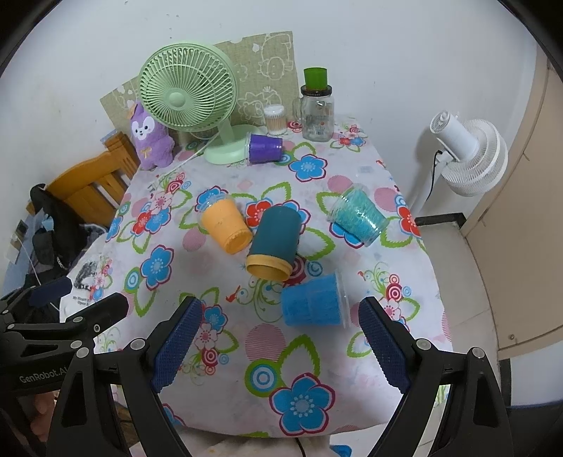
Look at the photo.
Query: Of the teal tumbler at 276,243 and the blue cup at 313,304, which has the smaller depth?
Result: the blue cup
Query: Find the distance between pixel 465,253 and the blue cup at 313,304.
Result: about 134.4 centimeters
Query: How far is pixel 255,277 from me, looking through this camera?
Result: about 33.6 centimeters
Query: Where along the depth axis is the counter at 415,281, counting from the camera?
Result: about 29.1 centimeters
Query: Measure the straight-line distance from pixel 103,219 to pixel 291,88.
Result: about 99.7 centimeters
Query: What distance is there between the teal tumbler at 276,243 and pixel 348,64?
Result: about 53.9 centimeters
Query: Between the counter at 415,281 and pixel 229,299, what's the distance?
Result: about 29.7 centimeters
